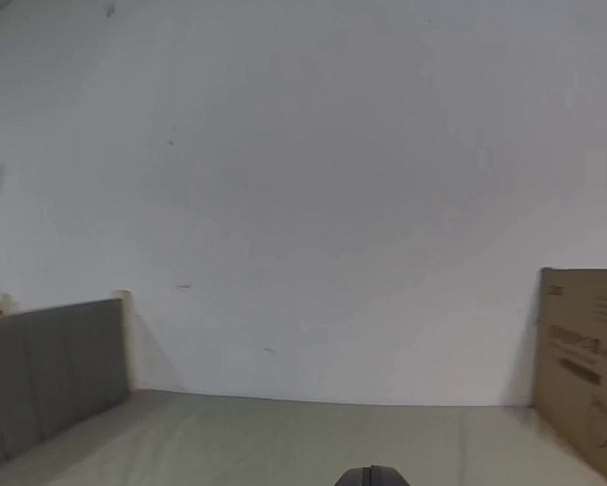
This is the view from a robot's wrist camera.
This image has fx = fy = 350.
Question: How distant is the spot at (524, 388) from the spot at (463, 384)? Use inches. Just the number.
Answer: 9.1

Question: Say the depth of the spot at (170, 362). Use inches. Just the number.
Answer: 47.7

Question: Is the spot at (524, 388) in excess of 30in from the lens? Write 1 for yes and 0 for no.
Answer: 1

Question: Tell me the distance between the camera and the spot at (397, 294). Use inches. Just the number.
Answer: 42.5

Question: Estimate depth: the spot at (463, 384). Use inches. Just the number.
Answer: 39.4

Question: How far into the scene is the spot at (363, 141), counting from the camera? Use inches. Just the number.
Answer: 45.3

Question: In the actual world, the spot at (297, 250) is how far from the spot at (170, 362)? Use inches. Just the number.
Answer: 24.9

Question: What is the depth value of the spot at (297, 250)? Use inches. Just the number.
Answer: 45.5

